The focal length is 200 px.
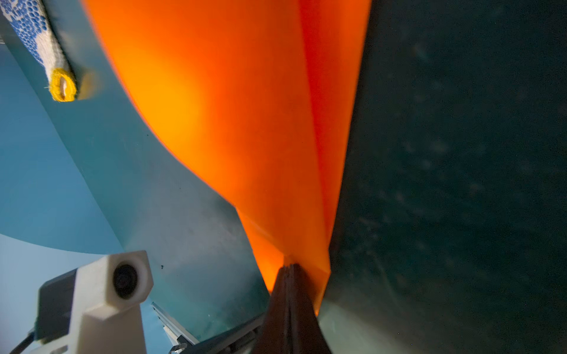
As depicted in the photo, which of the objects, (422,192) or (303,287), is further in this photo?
(303,287)

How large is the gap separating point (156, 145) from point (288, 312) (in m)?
0.14

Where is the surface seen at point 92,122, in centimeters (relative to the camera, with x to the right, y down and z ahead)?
(-23.0, -4.7, 23.7)

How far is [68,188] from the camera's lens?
473 mm

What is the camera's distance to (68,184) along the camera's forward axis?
0.47 metres

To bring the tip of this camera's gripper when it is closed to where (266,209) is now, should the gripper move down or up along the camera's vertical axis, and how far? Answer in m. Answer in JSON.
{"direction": "up", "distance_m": 0.032}

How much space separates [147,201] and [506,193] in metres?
0.26

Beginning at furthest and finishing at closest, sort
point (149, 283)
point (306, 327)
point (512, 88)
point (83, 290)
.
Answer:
point (149, 283) → point (83, 290) → point (306, 327) → point (512, 88)

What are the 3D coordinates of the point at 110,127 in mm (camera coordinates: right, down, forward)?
(-177, -35, 201)

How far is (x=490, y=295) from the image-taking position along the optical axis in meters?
0.05

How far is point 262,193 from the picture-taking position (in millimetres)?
83

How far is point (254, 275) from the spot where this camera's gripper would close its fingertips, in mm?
42

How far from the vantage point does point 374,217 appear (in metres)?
0.06

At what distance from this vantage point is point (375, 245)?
2.58 inches

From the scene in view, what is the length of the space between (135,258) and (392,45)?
6.31 inches

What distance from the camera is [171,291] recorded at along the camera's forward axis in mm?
309

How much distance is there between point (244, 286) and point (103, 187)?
362 mm

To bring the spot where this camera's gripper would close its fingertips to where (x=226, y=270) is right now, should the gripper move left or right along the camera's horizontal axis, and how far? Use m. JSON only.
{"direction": "left", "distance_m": 0.043}

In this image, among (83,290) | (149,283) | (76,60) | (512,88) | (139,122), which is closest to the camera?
(512,88)

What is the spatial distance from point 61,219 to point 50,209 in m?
0.03

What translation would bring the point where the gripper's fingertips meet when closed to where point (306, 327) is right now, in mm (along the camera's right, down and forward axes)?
(8, -3, -33)

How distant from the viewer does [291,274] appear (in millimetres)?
85

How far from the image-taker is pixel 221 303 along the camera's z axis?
0.19m

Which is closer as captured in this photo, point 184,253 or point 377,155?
point 377,155

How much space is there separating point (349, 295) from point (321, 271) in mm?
14

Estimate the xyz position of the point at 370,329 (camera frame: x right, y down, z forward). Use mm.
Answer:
(35, 62, 80)

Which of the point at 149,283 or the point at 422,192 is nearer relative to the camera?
the point at 422,192
